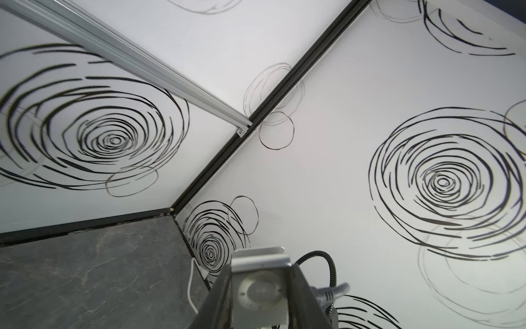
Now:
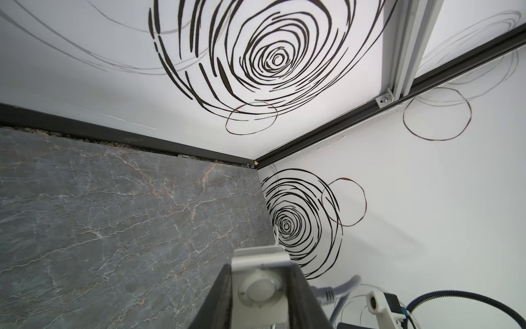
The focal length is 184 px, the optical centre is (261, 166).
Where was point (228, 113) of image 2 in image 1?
[103, 185]
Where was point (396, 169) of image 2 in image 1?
[266, 177]
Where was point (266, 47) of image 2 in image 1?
[97, 138]
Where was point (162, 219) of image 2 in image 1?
[43, 296]
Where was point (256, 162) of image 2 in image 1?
[171, 208]
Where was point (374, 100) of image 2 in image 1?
[236, 133]
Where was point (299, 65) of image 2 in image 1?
[139, 137]
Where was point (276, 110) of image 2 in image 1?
[151, 167]
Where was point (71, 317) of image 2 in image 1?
out of view
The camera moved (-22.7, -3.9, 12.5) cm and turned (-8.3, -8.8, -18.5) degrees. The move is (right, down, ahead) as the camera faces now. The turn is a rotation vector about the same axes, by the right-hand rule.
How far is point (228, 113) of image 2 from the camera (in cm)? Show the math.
Same point in image 1: (103, 185)
Lens distortion: small
With the camera's turn undone = (103, 185) rotated by (8.3, 8.8, 18.5) degrees = (150, 116)
Parallax in x = 150 − 228 = -78 px
Pixels from centre = 150 − 261 = -111 px
Depth = (focal length × move right − pixels from centre × move ahead) ÷ parallax = (184 × (-22.7) − (-111) × 12.5) ÷ (-78) = (-4176.8 − (-1387.5)) ÷ (-78) = -2789.3 ÷ (-78) = 35.8 cm
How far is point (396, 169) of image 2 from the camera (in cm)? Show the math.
Same point in image 1: (266, 177)
Lens distortion: small
With the camera's turn undone = (266, 177) rotated by (8.3, 8.8, 18.5) degrees = (295, 156)
Parallax in x = 295 − 396 = -101 px
Pixels from centre = 295 − 261 = 34 px
Depth = (focal length × move right − pixels from centre × move ahead) ÷ parallax = (184 × (-22.7) − 34 × 12.5) ÷ (-101) = (-4176.8 − 425) ÷ (-101) = -4601.8 ÷ (-101) = 45.6 cm
